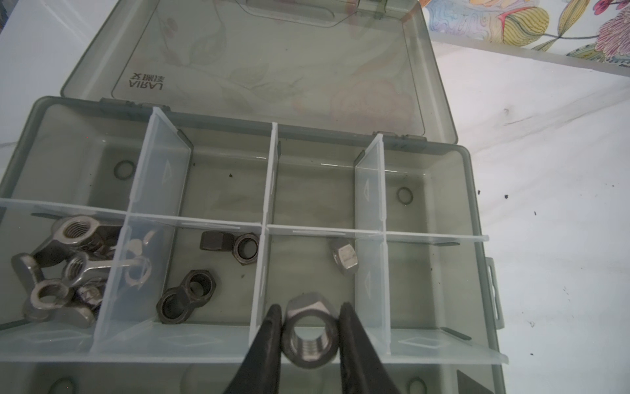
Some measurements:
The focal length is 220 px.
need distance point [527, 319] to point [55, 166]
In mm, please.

382

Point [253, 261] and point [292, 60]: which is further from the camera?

point [292, 60]

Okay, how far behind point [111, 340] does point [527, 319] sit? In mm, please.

80

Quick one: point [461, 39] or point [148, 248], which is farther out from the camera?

point [461, 39]

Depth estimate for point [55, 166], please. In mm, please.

148

